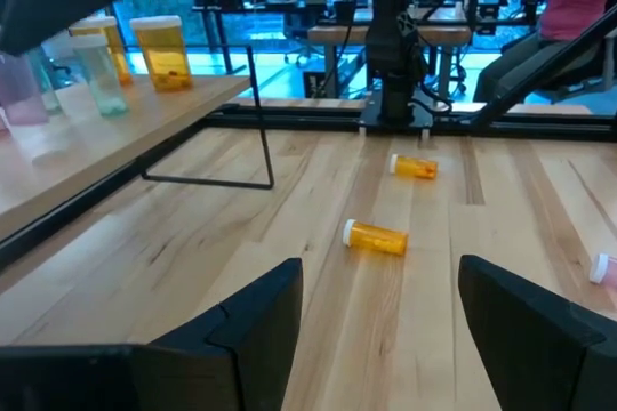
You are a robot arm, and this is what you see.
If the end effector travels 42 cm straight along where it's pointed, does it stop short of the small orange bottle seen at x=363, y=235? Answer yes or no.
no
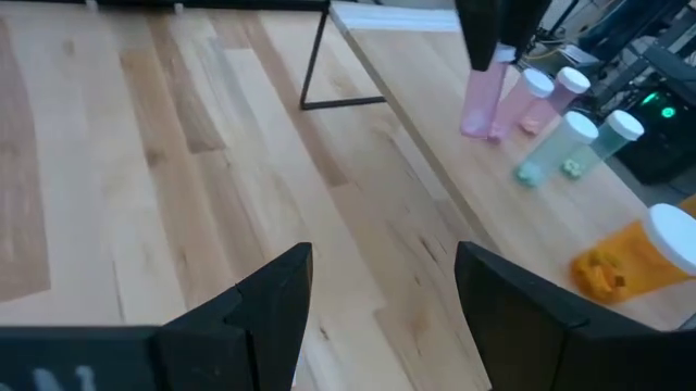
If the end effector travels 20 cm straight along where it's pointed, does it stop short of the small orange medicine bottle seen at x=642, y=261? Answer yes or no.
no
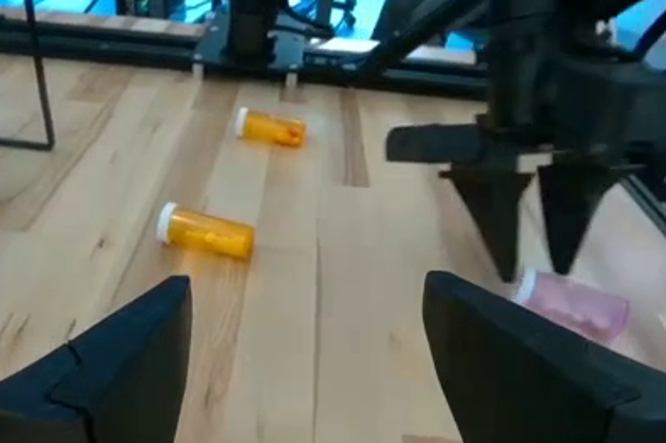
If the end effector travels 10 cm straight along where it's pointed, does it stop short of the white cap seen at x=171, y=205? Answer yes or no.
yes
